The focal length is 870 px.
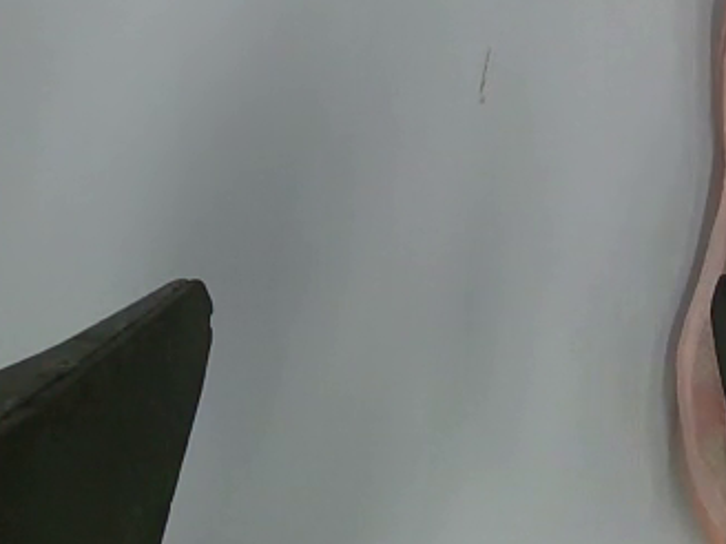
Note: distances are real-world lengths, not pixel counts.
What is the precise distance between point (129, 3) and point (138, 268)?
107mm

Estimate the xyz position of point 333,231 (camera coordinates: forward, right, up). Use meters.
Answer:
(0.340, -0.011, 0.017)

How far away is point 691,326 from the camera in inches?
13.31

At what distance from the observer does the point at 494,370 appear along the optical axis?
1.102ft

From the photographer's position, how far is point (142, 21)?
35.0 centimetres

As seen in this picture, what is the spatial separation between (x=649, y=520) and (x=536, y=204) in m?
0.129

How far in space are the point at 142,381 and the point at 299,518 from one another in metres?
0.214

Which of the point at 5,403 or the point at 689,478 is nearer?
the point at 5,403

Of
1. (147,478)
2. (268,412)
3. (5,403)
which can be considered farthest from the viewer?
(268,412)

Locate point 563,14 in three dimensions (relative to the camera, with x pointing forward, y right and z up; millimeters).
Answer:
(357, 84, 110)

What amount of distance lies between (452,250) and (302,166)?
0.220 feet

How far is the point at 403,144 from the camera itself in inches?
13.64

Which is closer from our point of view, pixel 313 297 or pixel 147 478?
pixel 147 478

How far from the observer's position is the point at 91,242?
33.7 cm

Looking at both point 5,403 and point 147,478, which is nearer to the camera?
point 5,403

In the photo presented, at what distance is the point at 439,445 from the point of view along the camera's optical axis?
13.05 inches

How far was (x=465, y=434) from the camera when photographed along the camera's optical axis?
0.332 metres

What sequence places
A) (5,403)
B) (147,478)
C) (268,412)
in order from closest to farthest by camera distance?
1. (5,403)
2. (147,478)
3. (268,412)

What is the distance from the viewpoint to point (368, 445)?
33.0cm

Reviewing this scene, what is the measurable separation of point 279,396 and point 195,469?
3.8cm

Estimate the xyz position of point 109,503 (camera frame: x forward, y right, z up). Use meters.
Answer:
(0.115, -0.031, -0.028)

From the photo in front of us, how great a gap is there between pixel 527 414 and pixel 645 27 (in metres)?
0.172

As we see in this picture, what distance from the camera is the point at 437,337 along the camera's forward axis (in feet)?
1.104
